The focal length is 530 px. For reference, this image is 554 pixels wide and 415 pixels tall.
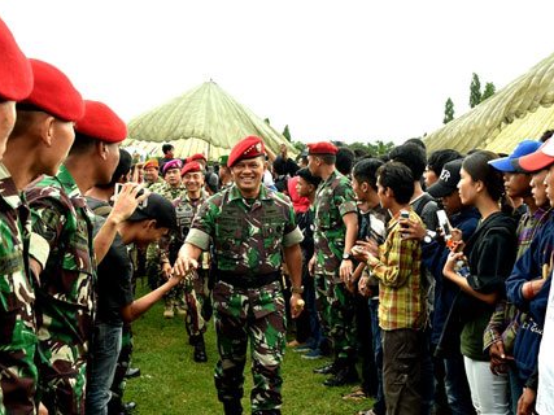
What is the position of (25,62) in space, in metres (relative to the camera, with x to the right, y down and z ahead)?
(-0.75, -0.43, 1.57)

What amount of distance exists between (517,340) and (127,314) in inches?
105

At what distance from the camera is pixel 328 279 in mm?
6785

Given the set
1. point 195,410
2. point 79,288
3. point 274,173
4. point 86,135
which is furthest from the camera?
point 274,173

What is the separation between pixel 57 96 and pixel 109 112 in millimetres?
999

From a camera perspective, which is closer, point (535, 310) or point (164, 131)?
point (535, 310)

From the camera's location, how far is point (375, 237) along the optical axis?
5.54 meters

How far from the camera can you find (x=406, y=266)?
4360 millimetres

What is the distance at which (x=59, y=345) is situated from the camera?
269 centimetres

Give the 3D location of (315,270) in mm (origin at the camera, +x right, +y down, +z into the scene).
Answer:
(515, 834, 7057)

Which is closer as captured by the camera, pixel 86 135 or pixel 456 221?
pixel 86 135

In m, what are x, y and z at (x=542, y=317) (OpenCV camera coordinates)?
(1.50, 0.62, 3.02)

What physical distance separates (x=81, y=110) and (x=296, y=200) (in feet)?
21.5

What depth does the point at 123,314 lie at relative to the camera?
13.0 feet

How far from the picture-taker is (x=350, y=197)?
6546 mm

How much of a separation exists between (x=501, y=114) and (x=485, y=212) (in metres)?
8.93

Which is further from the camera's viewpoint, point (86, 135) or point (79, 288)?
point (86, 135)

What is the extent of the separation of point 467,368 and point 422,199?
175cm

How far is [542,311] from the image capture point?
2987 mm

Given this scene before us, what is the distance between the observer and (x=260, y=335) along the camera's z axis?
15.2ft

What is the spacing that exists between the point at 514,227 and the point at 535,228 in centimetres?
25

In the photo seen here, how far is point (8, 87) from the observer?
1.44 metres

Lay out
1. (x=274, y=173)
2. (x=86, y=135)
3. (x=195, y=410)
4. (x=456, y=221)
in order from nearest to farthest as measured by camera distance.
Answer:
(x=86, y=135), (x=456, y=221), (x=195, y=410), (x=274, y=173)
